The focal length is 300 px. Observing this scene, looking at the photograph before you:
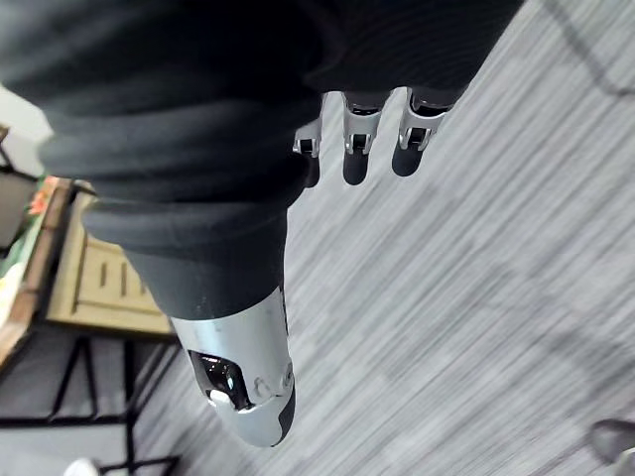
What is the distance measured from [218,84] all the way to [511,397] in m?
0.625

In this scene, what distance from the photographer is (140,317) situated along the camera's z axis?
1.397 m

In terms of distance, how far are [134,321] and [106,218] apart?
5.018 ft

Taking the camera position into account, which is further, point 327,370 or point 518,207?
point 327,370

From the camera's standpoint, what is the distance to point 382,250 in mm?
761

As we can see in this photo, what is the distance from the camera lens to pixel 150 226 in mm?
62

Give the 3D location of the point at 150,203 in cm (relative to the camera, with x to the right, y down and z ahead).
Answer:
(-3.2, -0.9, 6.0)

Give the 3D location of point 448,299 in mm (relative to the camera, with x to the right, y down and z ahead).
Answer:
(284, 103, 609)

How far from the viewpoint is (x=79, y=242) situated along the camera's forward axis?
155.8cm

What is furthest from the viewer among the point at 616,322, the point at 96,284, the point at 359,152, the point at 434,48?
the point at 96,284

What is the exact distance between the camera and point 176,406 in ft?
4.097

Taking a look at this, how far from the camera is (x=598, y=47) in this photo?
21.56 inches

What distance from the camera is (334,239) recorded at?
0.889m

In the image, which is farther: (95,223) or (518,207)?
(518,207)

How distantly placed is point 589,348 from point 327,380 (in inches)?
20.77

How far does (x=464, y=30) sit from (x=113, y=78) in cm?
6.5

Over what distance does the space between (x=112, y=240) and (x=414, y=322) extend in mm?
663

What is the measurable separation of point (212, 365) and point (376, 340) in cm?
66.5

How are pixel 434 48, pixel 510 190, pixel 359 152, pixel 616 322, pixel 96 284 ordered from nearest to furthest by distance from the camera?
pixel 434 48, pixel 359 152, pixel 616 322, pixel 510 190, pixel 96 284

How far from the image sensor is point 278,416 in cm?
12.7

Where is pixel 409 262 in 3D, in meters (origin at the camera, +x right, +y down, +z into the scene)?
(0.233, 0.030, 0.697)

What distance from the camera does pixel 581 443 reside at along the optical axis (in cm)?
41.4

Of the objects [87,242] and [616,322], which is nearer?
[616,322]
